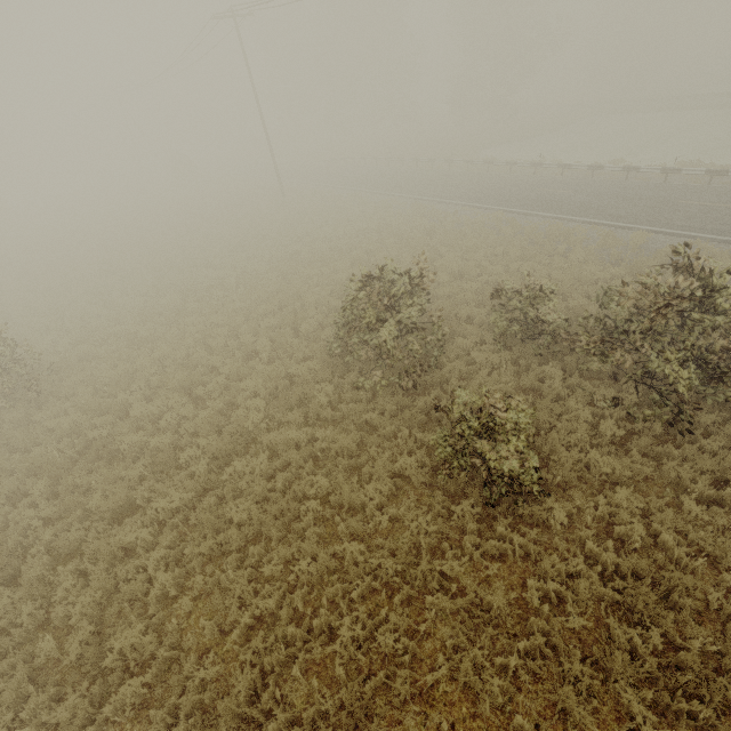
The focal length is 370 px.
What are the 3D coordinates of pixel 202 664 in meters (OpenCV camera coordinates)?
(-2.49, 4.57, 5.59)

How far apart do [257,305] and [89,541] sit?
10708mm

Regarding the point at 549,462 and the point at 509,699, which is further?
the point at 549,462

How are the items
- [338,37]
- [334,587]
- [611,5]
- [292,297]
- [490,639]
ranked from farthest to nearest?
1. [611,5]
2. [338,37]
3. [292,297]
4. [334,587]
5. [490,639]

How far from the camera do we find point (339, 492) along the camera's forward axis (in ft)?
26.5

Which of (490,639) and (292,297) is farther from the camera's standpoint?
(292,297)

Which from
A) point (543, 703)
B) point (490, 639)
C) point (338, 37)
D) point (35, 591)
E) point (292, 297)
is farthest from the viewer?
point (338, 37)

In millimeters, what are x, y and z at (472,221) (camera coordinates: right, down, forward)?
(5839, -7900, 19984)

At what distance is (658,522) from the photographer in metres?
6.58

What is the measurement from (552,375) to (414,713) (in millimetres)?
7714

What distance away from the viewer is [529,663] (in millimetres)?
5254

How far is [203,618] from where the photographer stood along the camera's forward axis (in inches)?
257

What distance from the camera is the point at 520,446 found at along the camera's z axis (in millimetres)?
6391

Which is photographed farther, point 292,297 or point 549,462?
point 292,297

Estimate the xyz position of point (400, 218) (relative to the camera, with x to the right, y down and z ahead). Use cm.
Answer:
(215, -908, 2261)

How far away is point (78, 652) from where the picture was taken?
596 cm

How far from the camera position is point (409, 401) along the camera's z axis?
392 inches
